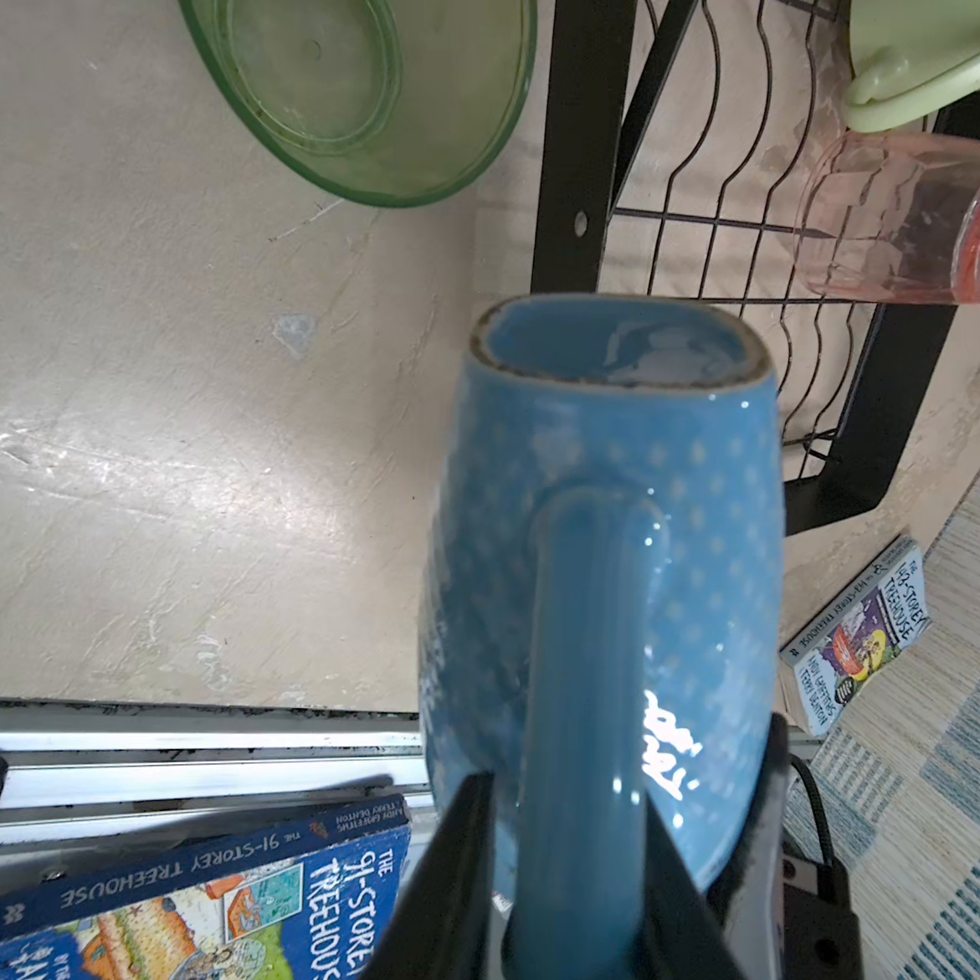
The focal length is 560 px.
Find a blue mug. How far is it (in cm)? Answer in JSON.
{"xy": [607, 413], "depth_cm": 7.7}
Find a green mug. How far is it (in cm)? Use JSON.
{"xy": [930, 50], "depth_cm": 25.9}
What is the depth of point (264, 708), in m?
0.288
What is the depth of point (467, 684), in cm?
8.5
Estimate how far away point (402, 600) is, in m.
0.307
